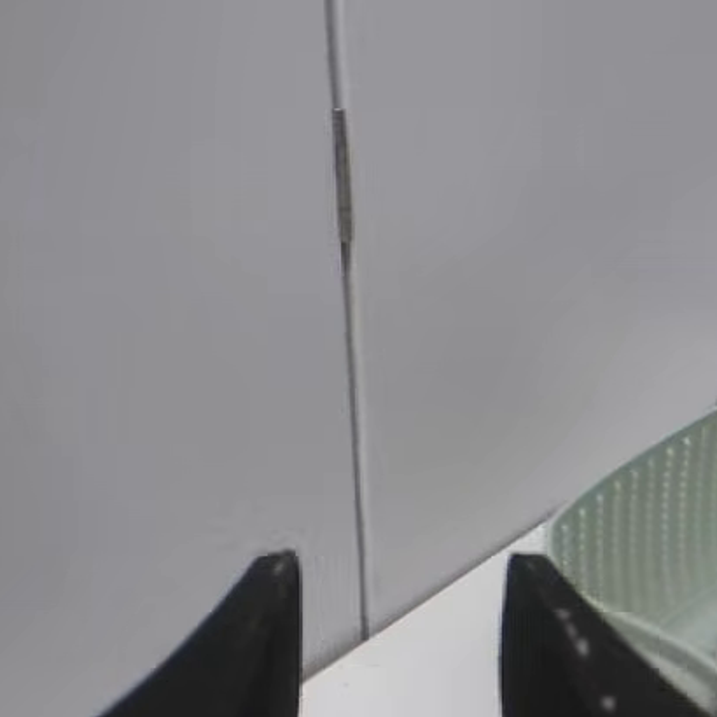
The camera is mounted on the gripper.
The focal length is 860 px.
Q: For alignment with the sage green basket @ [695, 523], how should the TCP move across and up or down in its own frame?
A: 5.3 inches right / 4.6 inches down
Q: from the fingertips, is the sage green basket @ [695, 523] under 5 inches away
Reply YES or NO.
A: NO
